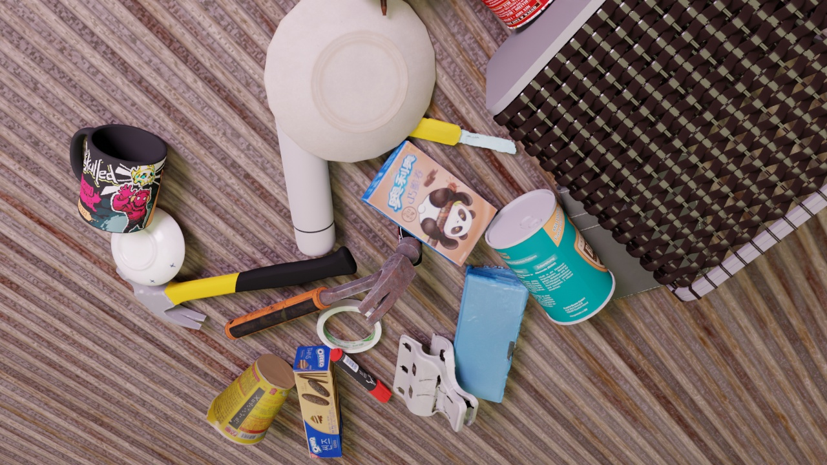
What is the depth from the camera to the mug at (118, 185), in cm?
69.2
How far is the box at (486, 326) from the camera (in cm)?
87.5
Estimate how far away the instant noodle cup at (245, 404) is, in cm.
90.0
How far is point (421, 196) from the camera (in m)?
0.708
